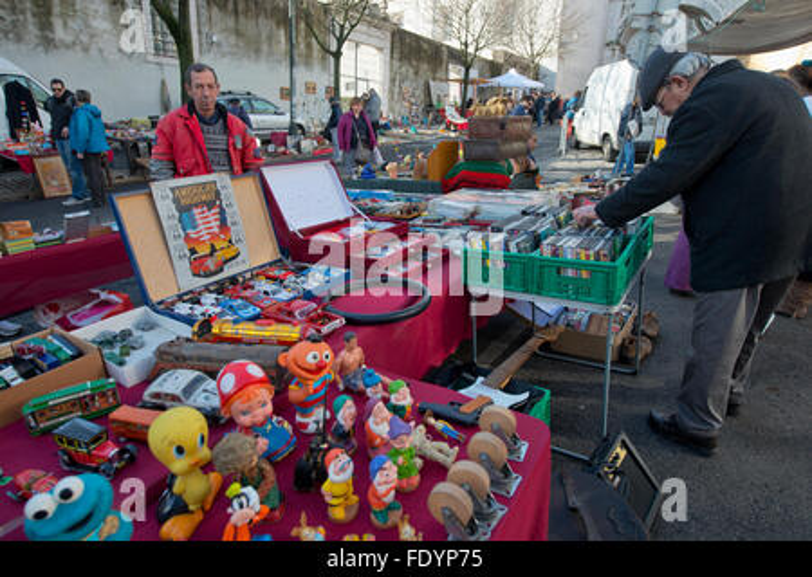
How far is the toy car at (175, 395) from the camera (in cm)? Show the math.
Edge pixels: (141, 400), (225, 418)
True size ≈ 25.3 cm
Size in the image = √((225 - 141)² + (418 - 400)²) = 86 px
Focal length ≈ 470 px
Depth = focal length × true size / size in the image = 470 × 25.3 / 86 = 138.3 cm
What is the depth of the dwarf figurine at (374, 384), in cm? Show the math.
Edge pixels: (372, 368), (372, 398)
True size ≈ 9.7 cm
Size in the image = 398 - 368 = 30 px
Depth = focal length × true size / size in the image = 470 × 9.7 / 30 = 152.0 cm
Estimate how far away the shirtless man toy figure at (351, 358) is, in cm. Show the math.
Edge pixels: (353, 331), (348, 390)
True size ≈ 19.3 cm
Size in the image = √((353 - 348)² + (390 - 331)²) = 59 px
Depth = focal length × true size / size in the image = 470 × 19.3 / 59 = 153.7 cm
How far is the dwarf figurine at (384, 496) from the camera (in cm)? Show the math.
Edge pixels: (378, 454), (388, 528)
True size ≈ 16.6 cm
Size in the image = √((388 - 378)² + (528 - 454)²) = 75 px
Depth = focal length × true size / size in the image = 470 × 16.6 / 75 = 104.0 cm
